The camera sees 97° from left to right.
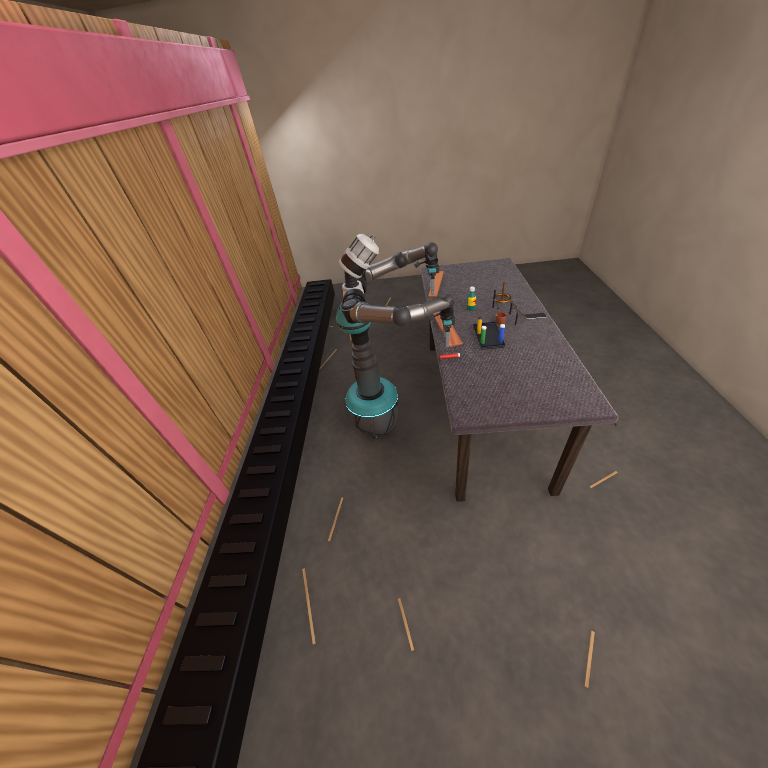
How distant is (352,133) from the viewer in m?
3.379

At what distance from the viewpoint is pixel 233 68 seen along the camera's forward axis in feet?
8.437

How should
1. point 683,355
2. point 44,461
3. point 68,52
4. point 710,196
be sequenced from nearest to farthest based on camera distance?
point 44,461
point 68,52
point 710,196
point 683,355

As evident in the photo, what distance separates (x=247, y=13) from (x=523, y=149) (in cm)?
272.8

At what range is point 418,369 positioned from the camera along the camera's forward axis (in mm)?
3029

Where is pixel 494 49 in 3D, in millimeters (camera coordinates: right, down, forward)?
(968, -2930, 2979)

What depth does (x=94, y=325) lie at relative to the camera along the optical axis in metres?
1.267

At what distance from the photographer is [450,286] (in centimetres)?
247.0

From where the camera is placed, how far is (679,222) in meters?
2.688

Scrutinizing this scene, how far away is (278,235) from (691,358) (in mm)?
3774

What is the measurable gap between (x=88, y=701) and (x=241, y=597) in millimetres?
557

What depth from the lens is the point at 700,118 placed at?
2433 mm

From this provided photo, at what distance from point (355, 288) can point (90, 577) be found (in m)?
1.571

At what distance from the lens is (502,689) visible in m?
1.451

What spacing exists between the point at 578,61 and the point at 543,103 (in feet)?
1.193

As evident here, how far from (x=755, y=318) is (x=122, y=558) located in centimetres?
366.2

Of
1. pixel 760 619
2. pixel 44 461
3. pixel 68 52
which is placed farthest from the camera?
pixel 760 619

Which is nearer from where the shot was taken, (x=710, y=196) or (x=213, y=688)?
(x=213, y=688)

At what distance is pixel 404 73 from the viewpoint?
3082 millimetres

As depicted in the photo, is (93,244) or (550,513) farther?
(550,513)

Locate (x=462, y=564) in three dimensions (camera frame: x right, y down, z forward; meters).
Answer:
(0.422, 0.969, 1.826)

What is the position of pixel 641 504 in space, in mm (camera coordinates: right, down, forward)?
(1478, 692, 1952)
